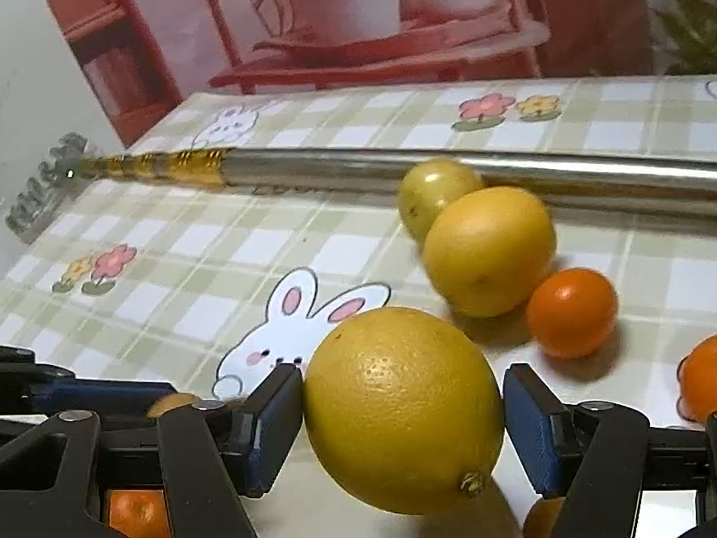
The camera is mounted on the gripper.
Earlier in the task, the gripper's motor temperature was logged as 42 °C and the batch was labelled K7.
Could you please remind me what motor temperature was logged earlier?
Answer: 42 °C
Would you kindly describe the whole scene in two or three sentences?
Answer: A gripper with two dark jaws holds a yellow fruit in the foreground, and more yellow and orange fruits lie around it. They are on a green and white checked cloth decorated with cartoon rabbits and flowers. A shiny metal pole with gold-coloured bands near one end lies across the cloth, and there is a reddish picture or backdrop behind it.
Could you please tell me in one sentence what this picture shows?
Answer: A dark gripper is holding a round yellow fruit above a checked tablecloth, with several other yellow and orange fruits and a shiny metal pole nearby.
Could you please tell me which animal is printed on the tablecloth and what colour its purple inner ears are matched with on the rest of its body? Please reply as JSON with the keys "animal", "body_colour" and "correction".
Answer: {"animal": "rabbit", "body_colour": "white", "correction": "The inner ears are pink, not purple."}
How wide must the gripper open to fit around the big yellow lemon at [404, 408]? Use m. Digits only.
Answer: 0.051
